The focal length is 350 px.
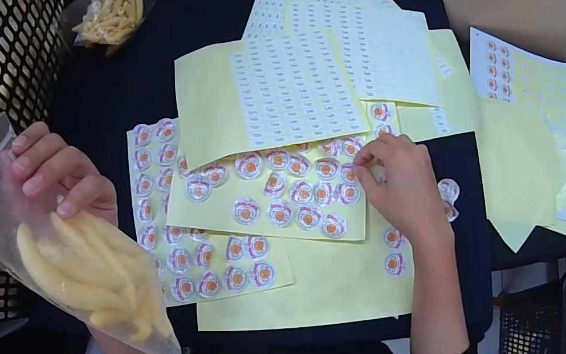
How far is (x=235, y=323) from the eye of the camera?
33.2cm

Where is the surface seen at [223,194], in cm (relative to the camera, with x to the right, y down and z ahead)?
(-6.2, 1.8, 36.5)

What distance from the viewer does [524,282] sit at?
1.252 meters

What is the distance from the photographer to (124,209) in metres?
0.381

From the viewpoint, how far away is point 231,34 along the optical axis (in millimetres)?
436

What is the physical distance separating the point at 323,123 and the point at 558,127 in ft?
1.553

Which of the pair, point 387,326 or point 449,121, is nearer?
point 387,326

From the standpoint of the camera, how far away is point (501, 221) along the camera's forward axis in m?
0.453

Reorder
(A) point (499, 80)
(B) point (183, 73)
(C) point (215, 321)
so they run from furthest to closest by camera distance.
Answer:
(A) point (499, 80)
(B) point (183, 73)
(C) point (215, 321)

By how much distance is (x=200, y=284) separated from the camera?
1.135ft

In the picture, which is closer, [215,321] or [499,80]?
[215,321]

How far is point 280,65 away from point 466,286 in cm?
34.7

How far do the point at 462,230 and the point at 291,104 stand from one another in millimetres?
247

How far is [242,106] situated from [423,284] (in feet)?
0.866

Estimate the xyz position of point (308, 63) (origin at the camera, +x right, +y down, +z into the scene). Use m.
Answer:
(0.030, -0.142, 0.423)

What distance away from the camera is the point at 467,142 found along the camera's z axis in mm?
412

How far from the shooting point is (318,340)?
343 mm

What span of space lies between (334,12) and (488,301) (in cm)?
43.8

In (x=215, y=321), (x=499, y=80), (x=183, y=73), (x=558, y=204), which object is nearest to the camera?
(x=215, y=321)

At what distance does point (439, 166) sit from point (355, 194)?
0.122m

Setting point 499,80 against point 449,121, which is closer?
point 449,121

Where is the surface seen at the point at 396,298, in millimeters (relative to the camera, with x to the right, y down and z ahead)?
(121, 132, 351)

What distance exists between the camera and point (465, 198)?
0.386 meters
